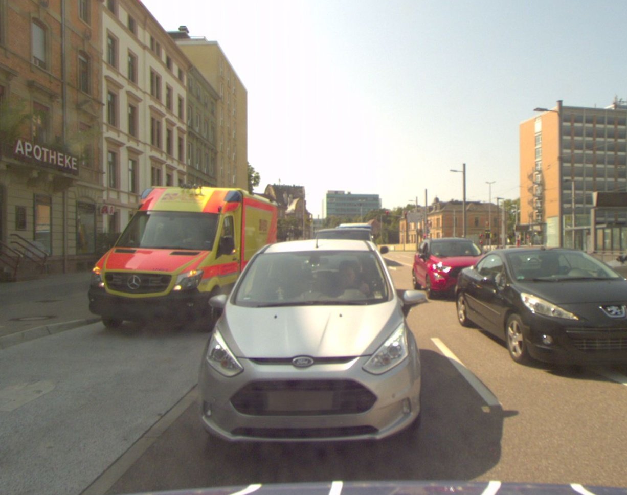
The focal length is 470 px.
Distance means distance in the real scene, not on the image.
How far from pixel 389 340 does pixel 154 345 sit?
206 inches

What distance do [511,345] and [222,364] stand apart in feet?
12.9

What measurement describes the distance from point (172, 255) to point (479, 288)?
514cm

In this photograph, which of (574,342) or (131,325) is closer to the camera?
(574,342)

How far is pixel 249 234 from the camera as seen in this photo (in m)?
10.2

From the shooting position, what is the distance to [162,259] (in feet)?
26.2

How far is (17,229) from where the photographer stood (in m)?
19.5

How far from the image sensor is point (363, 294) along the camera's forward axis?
513 cm

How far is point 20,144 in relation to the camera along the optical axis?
59.7ft

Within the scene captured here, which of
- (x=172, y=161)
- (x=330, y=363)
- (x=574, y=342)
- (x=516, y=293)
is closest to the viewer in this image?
(x=330, y=363)

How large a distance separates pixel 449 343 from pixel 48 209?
20.4m

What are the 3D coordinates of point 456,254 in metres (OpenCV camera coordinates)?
(4.17, 0.20, 13.18)

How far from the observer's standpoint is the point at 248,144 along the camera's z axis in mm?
64115

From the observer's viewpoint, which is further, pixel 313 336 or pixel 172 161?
pixel 172 161

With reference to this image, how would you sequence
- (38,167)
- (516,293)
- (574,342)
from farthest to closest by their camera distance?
(38,167) > (516,293) > (574,342)

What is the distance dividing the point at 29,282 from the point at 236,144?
42.0 m

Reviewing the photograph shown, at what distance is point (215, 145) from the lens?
48.3 meters

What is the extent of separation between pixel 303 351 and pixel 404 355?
0.78m

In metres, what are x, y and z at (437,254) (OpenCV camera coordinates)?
(3.64, 0.22, 13.30)

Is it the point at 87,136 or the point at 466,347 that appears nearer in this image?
the point at 466,347

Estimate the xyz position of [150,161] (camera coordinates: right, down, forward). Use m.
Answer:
(-10.89, -5.81, 32.31)

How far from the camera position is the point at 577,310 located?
4.94 m

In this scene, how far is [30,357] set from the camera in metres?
6.78
